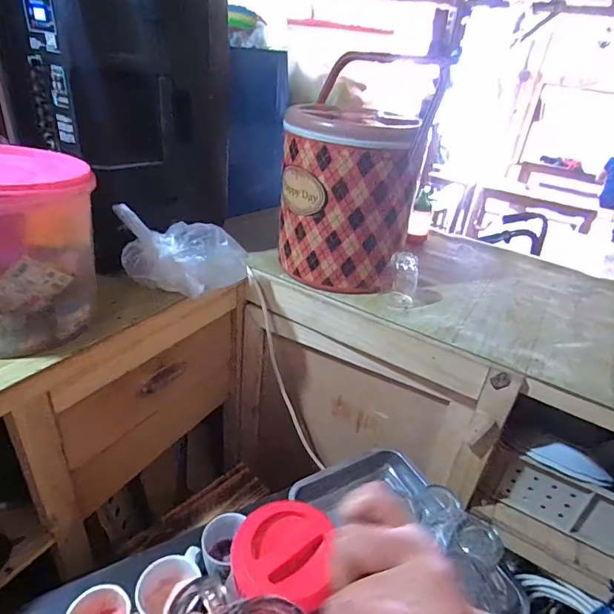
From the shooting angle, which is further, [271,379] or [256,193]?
[256,193]

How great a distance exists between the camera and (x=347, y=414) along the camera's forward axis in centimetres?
99.0

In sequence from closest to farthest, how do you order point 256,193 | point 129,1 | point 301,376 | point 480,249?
point 129,1 < point 301,376 < point 480,249 < point 256,193

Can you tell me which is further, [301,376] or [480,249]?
[480,249]

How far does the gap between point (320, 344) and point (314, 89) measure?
605 millimetres

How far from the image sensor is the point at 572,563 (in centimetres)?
80.6

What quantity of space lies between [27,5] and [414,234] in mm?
951

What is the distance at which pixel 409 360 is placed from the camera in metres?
0.815

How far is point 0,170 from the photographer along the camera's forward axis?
60.3 centimetres

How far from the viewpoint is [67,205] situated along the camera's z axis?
1.986 feet

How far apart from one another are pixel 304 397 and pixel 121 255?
20.41 inches

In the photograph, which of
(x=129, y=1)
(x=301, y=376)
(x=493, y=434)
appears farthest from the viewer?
(x=301, y=376)

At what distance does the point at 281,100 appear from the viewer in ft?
3.902

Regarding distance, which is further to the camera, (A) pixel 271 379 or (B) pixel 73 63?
(A) pixel 271 379

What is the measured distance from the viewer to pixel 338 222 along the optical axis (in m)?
0.806

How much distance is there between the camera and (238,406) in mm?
1135

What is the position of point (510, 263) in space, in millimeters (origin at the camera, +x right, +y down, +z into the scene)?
(510, -109, 1088)

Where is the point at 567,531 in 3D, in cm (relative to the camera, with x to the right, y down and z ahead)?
(50.9, 43.8, 84.9)

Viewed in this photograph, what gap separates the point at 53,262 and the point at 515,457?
2.836ft

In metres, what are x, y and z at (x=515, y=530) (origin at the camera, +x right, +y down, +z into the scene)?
(0.404, 0.433, 0.841)

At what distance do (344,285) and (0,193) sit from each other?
0.574 meters

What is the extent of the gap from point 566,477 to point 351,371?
44.3 cm

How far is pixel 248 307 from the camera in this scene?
0.992 metres
